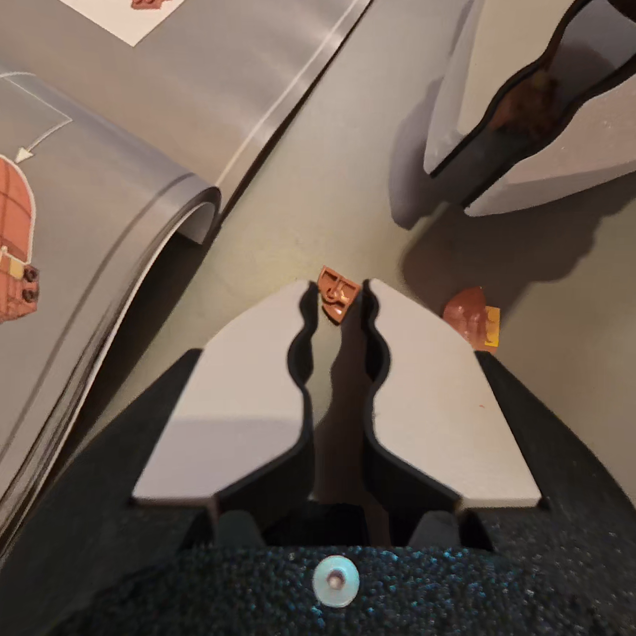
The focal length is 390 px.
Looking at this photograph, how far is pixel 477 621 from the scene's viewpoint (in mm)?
44

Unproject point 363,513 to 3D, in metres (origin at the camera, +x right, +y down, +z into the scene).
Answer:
(0.017, 0.070, 0.137)

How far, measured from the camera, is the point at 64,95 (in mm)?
117

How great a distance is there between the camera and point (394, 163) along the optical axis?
0.522ft

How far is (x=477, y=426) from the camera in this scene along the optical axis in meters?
0.073

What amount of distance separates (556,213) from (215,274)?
149 millimetres

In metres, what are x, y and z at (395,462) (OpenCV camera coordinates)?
(0.014, 0.025, 0.067)

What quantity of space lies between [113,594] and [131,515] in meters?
0.013

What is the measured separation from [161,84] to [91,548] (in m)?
0.147

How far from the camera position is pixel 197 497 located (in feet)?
0.209

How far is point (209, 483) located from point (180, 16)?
0.168 metres

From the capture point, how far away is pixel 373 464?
0.230 feet

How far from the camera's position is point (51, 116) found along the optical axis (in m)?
0.107

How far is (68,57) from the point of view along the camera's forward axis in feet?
0.456
